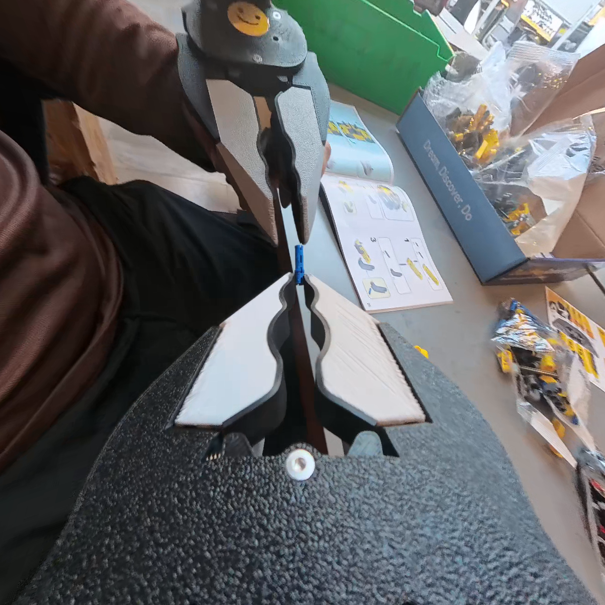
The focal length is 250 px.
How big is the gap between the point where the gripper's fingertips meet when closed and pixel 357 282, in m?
0.110

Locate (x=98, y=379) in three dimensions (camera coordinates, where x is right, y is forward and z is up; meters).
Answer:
(-0.166, 0.206, -0.063)

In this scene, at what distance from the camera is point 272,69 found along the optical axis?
6.25 inches

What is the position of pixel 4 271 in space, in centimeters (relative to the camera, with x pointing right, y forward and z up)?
(-17.6, 15.0, 1.8)

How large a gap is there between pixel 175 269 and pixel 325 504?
12.23 inches

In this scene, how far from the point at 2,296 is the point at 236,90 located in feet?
0.602

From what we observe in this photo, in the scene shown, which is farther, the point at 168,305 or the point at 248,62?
the point at 168,305

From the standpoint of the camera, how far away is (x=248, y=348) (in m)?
0.086

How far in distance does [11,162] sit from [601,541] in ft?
1.784

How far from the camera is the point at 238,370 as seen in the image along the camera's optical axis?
0.078 m

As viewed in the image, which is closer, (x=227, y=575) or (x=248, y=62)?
(x=227, y=575)

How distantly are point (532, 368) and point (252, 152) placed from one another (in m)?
0.328

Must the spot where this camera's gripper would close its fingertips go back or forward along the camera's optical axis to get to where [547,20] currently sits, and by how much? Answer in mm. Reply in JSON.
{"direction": "forward", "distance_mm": 2871}

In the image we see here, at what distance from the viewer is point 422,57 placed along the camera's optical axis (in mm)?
398

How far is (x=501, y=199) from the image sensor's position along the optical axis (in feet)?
1.245

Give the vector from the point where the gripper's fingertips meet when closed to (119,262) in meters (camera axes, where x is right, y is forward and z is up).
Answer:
(-0.187, 0.108, 0.027)

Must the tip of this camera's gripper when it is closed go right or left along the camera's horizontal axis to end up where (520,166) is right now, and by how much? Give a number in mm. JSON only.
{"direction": "right", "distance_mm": 301}

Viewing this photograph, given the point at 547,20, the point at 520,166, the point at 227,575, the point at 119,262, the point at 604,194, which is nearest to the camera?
the point at 227,575

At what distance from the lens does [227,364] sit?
7.9 cm

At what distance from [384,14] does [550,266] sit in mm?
406

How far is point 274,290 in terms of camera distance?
117mm

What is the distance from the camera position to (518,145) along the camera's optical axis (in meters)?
0.343

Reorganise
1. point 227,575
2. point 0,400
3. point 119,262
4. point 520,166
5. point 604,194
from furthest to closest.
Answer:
point 604,194 > point 520,166 > point 119,262 > point 0,400 > point 227,575

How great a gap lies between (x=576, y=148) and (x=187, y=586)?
434 millimetres

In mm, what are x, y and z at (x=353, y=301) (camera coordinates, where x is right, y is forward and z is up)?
(48, 240, 1)

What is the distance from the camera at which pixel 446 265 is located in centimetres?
31.7

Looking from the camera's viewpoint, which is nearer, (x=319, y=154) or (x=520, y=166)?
(x=319, y=154)
